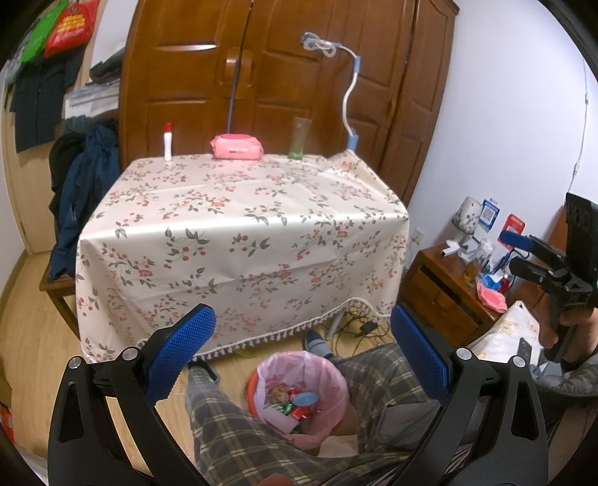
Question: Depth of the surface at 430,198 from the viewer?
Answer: 130.0 cm

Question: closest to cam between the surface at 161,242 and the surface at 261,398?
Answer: the surface at 161,242

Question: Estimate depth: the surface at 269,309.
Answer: 58.1 cm

